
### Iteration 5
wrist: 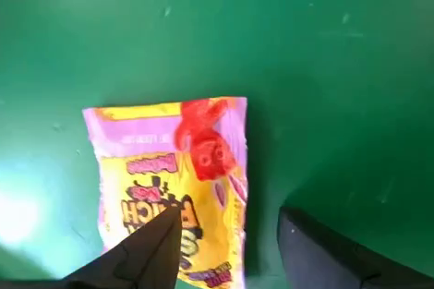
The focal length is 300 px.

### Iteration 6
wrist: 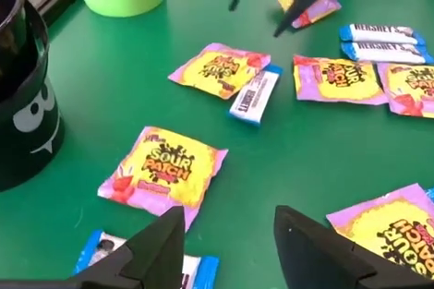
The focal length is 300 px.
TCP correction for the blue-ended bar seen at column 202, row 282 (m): left: 0.01, then down: 0.08
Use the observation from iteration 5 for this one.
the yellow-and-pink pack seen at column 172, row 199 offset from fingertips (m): left: 0.02, then up: 0.01, then forward: 0.00
